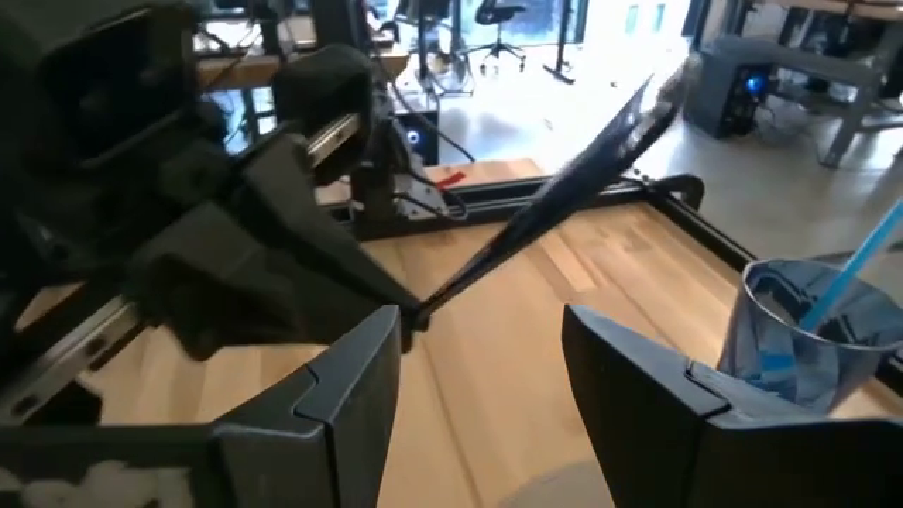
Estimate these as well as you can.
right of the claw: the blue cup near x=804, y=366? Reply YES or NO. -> YES
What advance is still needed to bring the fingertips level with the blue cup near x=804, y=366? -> Approximately 0.138 metres
